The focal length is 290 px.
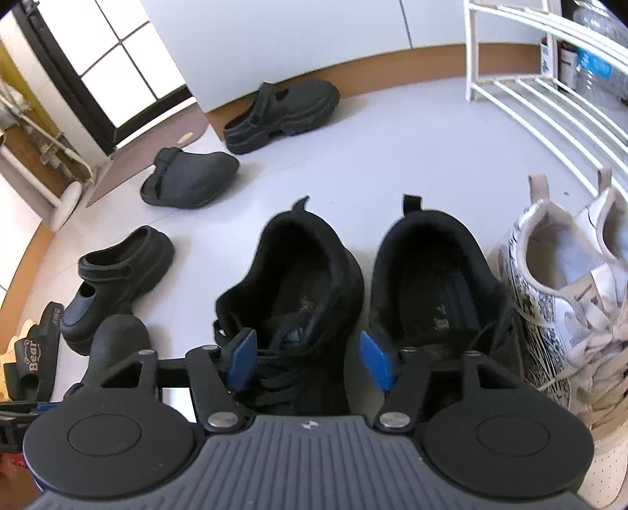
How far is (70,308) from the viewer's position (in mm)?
357

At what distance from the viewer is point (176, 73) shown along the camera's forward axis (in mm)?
898

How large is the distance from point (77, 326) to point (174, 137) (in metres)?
0.728

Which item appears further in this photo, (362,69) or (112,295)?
(362,69)

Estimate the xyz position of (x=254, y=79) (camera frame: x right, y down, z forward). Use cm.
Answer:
(-12.0, -39.4, 52.8)

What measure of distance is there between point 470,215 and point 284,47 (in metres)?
0.482

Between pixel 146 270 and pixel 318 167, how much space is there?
0.324 meters

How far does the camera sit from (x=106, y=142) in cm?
104.1

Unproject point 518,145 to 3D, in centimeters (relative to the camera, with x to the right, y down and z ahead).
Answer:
(34.0, -19.2, 35.8)

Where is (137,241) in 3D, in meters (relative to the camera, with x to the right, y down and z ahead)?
(-0.298, -0.037, 0.442)

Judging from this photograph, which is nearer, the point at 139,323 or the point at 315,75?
the point at 139,323

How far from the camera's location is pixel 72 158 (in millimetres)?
983

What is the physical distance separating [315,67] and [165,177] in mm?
384

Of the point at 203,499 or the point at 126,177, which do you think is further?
the point at 126,177

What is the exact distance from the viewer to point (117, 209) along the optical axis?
691mm

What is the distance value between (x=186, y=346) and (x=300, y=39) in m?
0.589

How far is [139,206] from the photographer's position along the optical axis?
632 mm

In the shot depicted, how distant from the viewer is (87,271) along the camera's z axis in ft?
1.142

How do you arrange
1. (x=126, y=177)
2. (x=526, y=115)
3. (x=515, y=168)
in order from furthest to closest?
(x=126, y=177) > (x=526, y=115) > (x=515, y=168)

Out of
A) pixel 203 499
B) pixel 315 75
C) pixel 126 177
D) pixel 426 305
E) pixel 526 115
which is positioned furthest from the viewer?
pixel 126 177

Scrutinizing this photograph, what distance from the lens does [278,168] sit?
1.643 ft

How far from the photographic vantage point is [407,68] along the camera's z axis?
522 millimetres

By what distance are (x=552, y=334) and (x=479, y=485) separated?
0.175 metres
